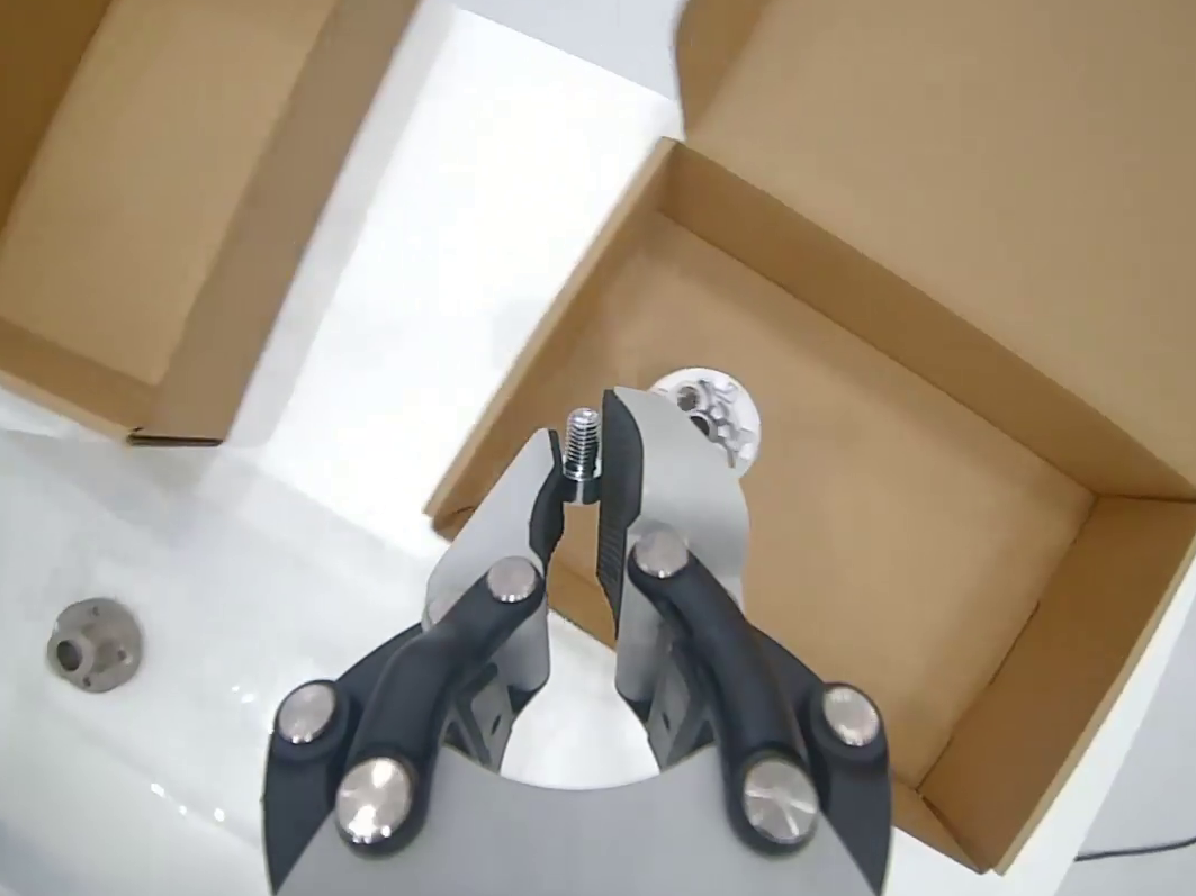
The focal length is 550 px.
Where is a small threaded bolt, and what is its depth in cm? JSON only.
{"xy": [579, 458], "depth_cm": 12.2}
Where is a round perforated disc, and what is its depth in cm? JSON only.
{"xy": [725, 425], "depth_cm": 25.5}
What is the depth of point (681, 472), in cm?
10.2
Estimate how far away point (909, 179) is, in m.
0.230
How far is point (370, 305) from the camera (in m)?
0.318
